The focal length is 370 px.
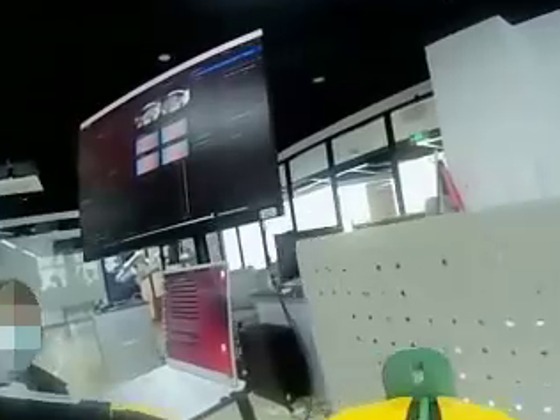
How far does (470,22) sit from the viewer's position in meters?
2.452

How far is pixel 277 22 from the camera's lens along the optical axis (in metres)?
2.642

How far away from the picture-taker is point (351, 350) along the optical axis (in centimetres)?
39.6

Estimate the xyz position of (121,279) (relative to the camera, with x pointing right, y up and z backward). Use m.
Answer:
(-2.225, -0.862, -4.733)

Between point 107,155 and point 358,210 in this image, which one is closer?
point 107,155

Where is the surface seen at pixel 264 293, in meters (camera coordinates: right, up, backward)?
(-0.146, -0.684, -3.115)

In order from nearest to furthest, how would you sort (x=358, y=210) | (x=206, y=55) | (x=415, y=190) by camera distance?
(x=206, y=55) → (x=415, y=190) → (x=358, y=210)

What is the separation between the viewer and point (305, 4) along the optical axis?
95.45 inches

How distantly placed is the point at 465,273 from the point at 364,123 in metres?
4.434

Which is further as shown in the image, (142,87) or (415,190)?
(415,190)

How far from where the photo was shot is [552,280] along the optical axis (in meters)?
0.200

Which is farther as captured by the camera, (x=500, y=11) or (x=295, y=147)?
(x=295, y=147)

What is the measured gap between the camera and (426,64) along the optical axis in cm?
322.7

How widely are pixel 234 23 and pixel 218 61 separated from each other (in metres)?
2.229

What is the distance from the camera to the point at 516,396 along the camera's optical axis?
0.226 m

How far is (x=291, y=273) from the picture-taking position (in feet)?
10.145

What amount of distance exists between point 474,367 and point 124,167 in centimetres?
78.7

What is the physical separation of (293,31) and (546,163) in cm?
220.1

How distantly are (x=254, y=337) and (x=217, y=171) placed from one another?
226.0 cm

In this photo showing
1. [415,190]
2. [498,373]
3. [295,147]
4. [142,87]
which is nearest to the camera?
[498,373]

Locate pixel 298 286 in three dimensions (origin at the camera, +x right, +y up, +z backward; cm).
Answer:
(14.0, -61.8, -304.8)

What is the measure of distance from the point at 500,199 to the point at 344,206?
2613mm

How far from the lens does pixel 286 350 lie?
2646 millimetres
